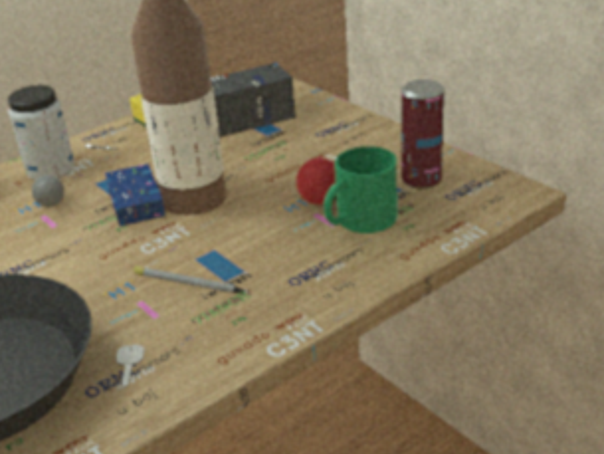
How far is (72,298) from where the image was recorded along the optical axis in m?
0.887

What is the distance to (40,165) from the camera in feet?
3.836

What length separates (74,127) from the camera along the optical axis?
1.582m

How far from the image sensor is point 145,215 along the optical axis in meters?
1.076

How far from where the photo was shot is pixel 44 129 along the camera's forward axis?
1144mm

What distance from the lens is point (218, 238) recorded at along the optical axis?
1035 mm

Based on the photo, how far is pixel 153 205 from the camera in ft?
3.519

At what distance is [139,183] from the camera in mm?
1109
